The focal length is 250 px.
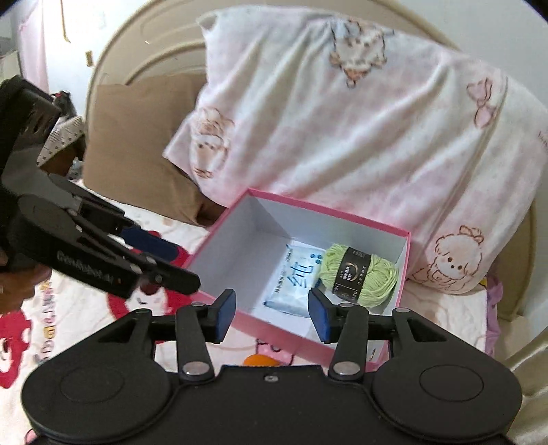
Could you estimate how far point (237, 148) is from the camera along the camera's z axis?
0.405 meters

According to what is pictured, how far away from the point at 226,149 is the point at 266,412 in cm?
42.4

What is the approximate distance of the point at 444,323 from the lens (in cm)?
33.2

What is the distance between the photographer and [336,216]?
0.380 metres

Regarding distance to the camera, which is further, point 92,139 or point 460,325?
point 92,139

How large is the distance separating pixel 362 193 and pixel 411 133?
122 mm

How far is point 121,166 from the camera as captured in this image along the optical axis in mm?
575

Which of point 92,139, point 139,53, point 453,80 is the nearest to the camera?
point 453,80

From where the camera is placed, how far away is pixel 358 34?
0.840ft

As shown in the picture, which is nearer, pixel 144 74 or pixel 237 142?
pixel 237 142

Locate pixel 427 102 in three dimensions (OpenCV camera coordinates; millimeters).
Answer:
(206, -180, 253)

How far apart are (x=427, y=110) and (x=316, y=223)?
0.818 feet

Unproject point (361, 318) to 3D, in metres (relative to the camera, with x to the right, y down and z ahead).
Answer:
(0.033, 0.029, 0.085)

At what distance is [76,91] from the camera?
900 millimetres

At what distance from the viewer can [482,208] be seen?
10.75 inches

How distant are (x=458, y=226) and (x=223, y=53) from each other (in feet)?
1.505

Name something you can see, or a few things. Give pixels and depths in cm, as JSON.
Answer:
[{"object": "brown cushion", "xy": [137, 147], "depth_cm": 52.8}]

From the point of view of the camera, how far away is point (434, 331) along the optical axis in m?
0.071
